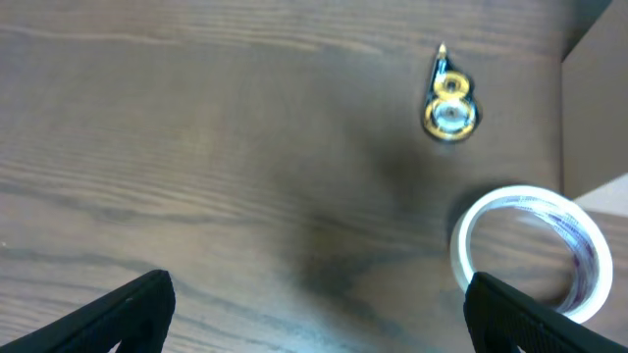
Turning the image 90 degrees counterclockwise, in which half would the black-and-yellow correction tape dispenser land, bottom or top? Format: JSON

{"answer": "top"}

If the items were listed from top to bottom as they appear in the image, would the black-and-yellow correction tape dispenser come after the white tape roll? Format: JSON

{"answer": "no"}

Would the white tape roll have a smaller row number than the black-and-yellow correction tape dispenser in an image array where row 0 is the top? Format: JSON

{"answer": "no"}

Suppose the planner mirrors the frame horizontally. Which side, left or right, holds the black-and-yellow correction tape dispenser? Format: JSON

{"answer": "left"}

